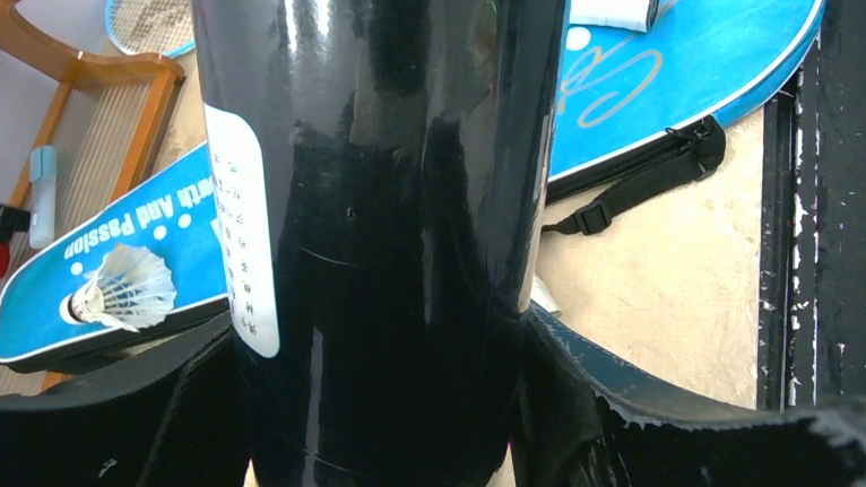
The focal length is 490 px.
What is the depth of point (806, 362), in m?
0.246
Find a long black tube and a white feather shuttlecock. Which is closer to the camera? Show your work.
Long black tube: at (378, 46), depth ~ 6.0 cm
White feather shuttlecock: at (124, 297), depth ~ 36.9 cm
Comparison: 6.0 < 36.9
Answer: long black tube
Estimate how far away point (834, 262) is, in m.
0.254
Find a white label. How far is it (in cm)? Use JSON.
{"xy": [234, 148], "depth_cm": 7.1}
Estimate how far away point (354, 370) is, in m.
0.079
